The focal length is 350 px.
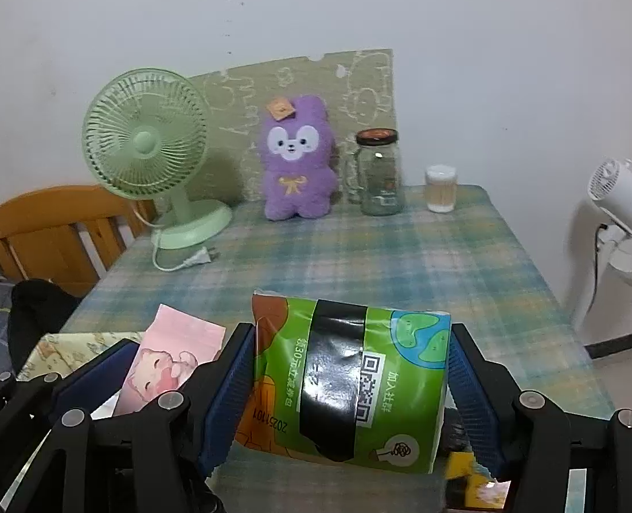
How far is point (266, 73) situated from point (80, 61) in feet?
1.534

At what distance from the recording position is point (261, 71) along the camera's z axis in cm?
60.0

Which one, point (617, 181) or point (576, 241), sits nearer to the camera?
point (617, 181)

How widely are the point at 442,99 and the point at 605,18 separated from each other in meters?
0.447

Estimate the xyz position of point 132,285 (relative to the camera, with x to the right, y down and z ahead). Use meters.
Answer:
(-0.309, 0.051, 0.535)

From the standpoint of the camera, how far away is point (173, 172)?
526mm

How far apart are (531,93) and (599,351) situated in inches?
38.97

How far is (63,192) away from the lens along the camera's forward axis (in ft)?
2.440

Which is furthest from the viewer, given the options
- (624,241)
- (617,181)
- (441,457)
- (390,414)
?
(624,241)

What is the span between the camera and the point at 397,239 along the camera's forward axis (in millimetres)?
536

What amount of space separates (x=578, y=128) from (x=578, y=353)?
55.5 centimetres

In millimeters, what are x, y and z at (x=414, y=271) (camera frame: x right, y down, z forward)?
(131, 21, 460)

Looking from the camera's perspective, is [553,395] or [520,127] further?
[520,127]

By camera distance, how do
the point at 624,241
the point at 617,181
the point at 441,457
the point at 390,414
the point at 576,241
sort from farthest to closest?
1. the point at 576,241
2. the point at 624,241
3. the point at 617,181
4. the point at 441,457
5. the point at 390,414

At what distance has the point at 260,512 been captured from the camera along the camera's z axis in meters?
0.227

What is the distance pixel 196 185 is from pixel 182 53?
291mm

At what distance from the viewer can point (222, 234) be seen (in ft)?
2.083

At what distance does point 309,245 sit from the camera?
55.9 cm

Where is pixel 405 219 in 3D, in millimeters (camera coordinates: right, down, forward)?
(150, -63, 583)

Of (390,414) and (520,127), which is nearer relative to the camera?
(390,414)

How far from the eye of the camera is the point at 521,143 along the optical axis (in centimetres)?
61.4

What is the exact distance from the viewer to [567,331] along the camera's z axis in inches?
12.47

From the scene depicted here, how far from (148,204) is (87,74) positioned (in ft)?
1.162
